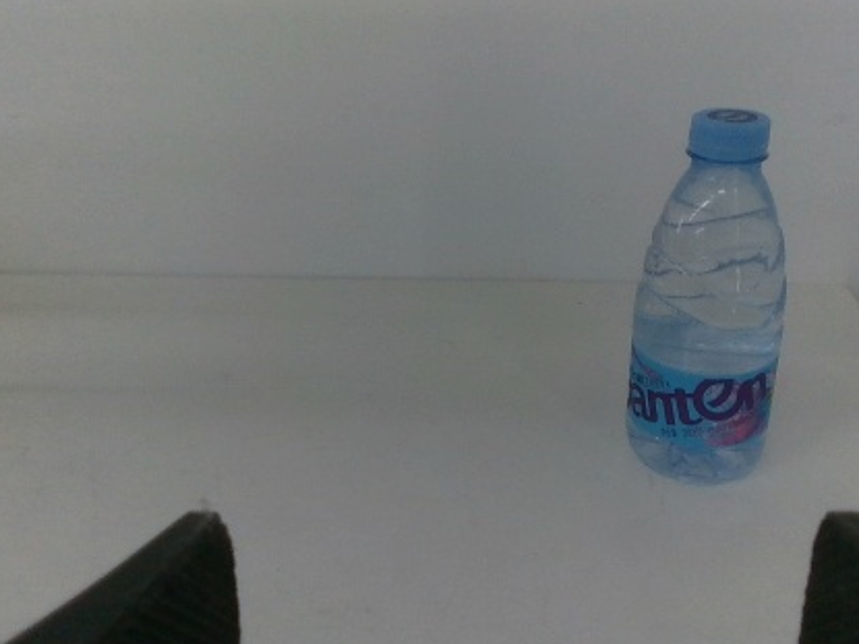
Suppose the robot's fingers can barely span the blue cap @ (731, 129). Would they span the bottle @ (708, 305)? -> no
Which of the blue cap @ (731, 129) or the bottle @ (708, 305) would leave less free room in a box after being packed? -> the bottle
If you index the photo as a matrix with rows counted from the top, does the blue cap @ (731, 129) sit in a later row than the bottle @ (708, 305)? -> no
